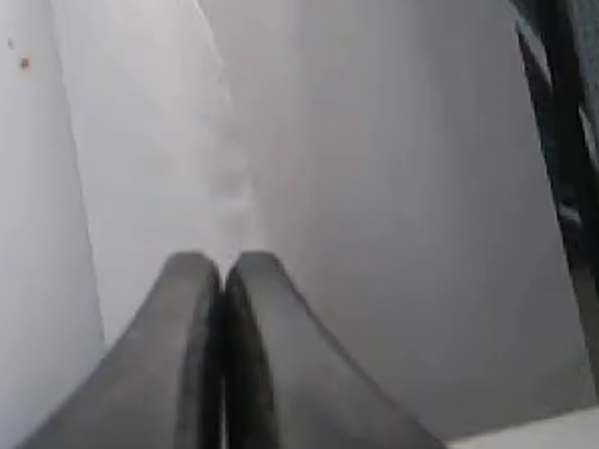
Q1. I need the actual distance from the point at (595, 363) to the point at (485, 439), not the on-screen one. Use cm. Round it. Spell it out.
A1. Twenty-seven centimetres.

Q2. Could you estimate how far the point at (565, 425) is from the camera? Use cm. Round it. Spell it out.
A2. Seventy-three centimetres.

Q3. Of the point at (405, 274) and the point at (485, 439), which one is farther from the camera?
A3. The point at (405, 274).

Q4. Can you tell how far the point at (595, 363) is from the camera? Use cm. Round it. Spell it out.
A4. Ninety-six centimetres.

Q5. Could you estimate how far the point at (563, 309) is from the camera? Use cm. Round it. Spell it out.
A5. Ninety-two centimetres.

